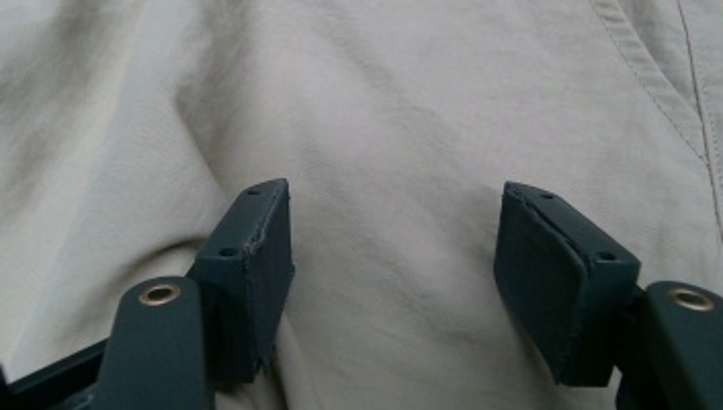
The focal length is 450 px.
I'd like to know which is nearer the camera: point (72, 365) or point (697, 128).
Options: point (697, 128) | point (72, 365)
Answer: point (72, 365)
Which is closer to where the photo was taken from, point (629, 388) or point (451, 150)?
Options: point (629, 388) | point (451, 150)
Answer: point (629, 388)
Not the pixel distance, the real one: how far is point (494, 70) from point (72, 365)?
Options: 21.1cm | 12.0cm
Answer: 12.0cm
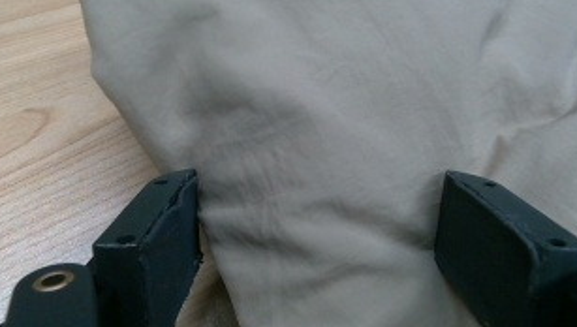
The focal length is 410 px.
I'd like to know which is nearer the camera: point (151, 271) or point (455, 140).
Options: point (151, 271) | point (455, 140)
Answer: point (151, 271)
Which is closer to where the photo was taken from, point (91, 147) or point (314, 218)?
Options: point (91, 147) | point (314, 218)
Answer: point (314, 218)
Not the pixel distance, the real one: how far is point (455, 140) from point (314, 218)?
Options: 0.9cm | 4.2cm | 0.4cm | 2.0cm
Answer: 4.2cm
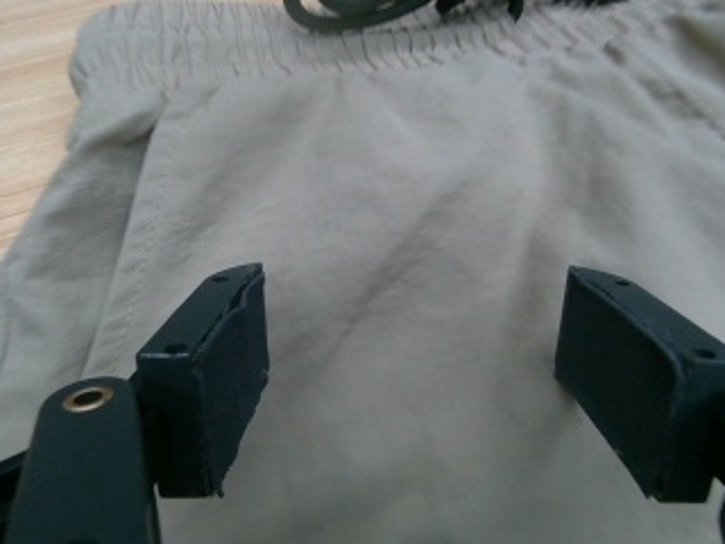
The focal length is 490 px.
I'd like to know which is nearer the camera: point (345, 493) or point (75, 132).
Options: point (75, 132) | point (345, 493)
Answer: point (345, 493)
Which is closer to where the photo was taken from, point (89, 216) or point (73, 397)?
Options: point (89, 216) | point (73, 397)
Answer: point (73, 397)
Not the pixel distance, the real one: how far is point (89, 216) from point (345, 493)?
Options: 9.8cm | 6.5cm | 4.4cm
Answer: 9.8cm
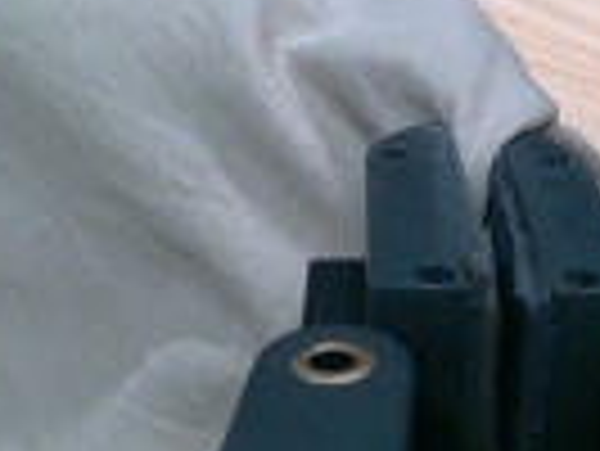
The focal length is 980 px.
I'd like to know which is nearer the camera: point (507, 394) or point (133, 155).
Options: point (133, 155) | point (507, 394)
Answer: point (507, 394)
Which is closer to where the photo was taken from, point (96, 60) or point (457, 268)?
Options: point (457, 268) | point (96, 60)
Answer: point (457, 268)
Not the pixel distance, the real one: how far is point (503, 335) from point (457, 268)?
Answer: 1.1cm.
